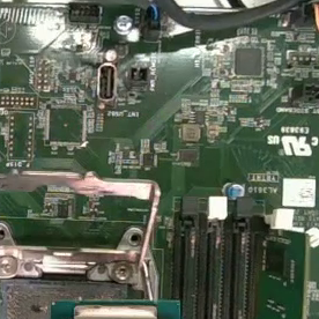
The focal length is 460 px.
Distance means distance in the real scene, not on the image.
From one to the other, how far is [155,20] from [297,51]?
2.46 inches

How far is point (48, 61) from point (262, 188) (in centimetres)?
10.2

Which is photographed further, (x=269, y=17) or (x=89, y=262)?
(x=269, y=17)

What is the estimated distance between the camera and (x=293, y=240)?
0.168m

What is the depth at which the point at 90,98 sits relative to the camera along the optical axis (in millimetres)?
189

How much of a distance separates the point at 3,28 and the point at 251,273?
0.142 m

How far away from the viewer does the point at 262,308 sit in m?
0.181

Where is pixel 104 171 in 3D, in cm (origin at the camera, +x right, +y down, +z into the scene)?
(-2.3, 0.5, 18.7)

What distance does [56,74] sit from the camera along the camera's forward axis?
0.616ft

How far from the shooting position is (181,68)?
0.194 metres

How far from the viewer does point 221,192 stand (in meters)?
0.192

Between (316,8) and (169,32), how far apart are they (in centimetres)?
5.5

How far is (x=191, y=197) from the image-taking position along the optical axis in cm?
17.4

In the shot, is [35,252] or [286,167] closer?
[35,252]

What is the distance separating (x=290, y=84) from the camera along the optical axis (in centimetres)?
19.9

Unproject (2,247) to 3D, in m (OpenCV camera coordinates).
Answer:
(-0.063, 0.035, 0.176)

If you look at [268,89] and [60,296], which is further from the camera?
[268,89]

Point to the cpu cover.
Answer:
(60, 184)
